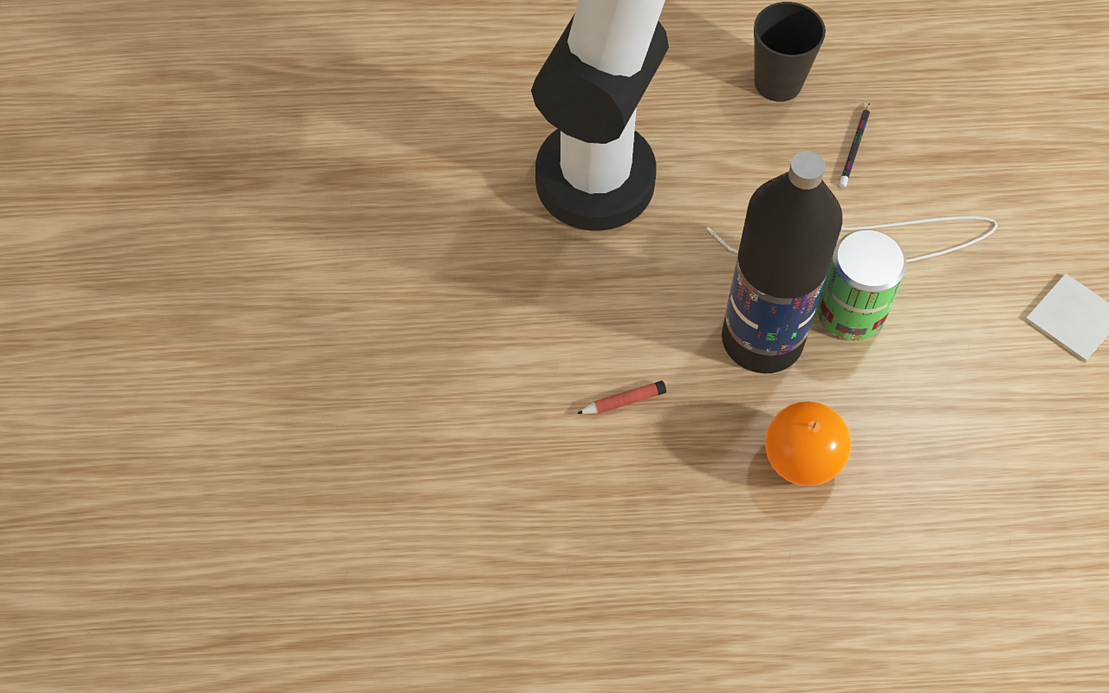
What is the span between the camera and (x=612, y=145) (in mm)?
1545

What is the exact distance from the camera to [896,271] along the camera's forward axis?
4.868 ft

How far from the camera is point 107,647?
55.50 inches

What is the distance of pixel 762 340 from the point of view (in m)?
1.492

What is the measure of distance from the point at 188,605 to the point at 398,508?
22.2 centimetres

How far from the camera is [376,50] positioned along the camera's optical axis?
175.8 centimetres

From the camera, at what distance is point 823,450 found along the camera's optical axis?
143.2 centimetres

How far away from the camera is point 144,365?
1.555m

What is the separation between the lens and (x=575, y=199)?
1615 millimetres

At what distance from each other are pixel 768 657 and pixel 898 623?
0.131 m

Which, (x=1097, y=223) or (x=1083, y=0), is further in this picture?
(x=1083, y=0)

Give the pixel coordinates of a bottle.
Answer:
(781, 267)

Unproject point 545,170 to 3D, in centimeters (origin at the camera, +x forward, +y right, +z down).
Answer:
(163.3, -1.0, -19.4)

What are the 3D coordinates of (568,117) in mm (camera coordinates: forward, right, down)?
(1488, 14, -230)

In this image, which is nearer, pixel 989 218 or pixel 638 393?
pixel 638 393

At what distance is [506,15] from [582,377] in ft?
1.634

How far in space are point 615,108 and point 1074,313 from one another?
551 millimetres

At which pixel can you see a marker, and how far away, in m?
(625, 398), 1.523 m
